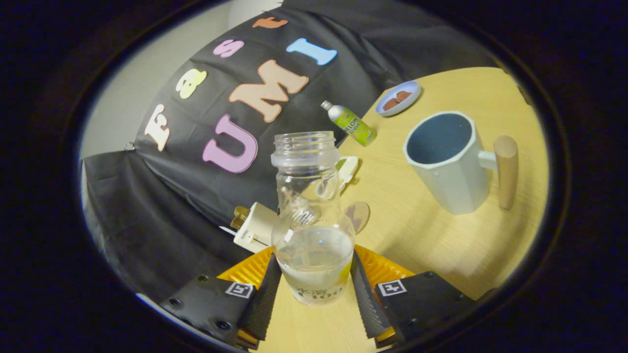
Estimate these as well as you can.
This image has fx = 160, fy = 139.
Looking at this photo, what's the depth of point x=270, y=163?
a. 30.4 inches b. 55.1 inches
a
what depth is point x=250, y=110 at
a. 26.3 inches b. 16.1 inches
a
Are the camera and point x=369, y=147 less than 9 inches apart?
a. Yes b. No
b
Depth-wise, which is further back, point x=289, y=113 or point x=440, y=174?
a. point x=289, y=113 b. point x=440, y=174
a
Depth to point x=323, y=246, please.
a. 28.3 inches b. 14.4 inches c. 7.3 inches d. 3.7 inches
d
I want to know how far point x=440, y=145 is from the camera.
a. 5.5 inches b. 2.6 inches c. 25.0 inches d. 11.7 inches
a
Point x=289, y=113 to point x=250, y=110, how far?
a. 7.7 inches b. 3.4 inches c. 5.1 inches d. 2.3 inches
a
